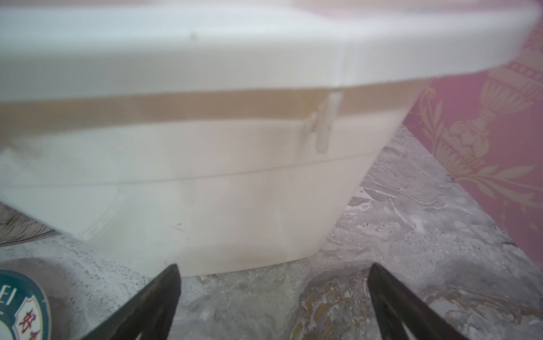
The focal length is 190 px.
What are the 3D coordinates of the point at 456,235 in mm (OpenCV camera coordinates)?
(194, 67, 199)

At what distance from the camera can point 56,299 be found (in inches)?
6.17

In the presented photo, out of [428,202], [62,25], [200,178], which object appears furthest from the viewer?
[428,202]

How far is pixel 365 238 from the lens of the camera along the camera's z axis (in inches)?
7.71

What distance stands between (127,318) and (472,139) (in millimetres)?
422

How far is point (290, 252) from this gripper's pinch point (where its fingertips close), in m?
0.064

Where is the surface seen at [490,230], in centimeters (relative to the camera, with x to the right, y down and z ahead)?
(23.3, 6.3, 20.3)

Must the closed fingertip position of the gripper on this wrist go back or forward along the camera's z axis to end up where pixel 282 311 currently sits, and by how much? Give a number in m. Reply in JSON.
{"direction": "forward", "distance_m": 0.060}

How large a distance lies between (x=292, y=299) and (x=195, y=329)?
3.07 inches

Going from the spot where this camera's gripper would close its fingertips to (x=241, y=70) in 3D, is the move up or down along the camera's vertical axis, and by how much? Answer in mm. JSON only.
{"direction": "up", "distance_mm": 69}

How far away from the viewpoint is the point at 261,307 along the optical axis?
156mm

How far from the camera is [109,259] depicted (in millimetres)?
178

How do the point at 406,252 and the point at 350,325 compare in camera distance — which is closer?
the point at 350,325

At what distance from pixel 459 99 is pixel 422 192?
0.180m

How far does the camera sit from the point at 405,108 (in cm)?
6.4

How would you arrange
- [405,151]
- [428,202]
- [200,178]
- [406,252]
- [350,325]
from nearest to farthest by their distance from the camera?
[200,178] → [350,325] → [406,252] → [428,202] → [405,151]

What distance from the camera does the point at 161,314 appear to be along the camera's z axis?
0.268 ft

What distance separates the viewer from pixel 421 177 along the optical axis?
25.2 cm

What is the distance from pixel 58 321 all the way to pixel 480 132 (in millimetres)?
508

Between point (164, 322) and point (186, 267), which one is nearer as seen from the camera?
point (164, 322)

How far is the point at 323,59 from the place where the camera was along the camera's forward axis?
0.130 ft

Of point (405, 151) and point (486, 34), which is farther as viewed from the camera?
point (405, 151)

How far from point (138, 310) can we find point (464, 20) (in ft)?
0.394

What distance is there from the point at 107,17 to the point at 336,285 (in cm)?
20.1

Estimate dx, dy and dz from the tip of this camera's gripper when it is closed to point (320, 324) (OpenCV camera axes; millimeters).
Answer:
(37, 64, 54)

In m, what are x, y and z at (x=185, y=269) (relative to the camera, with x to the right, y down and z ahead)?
(-0.069, 0.076, 0.152)

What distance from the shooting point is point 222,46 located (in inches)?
1.43
